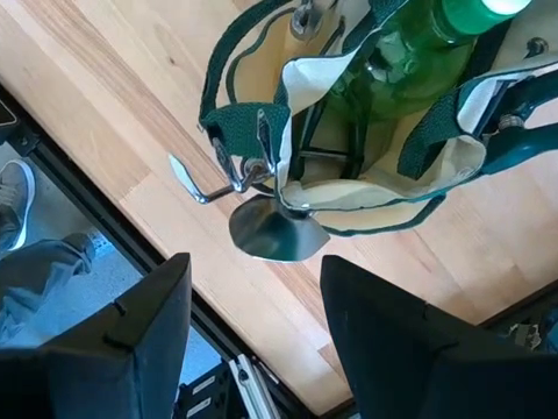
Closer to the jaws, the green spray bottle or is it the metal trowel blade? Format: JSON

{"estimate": "metal trowel blade"}

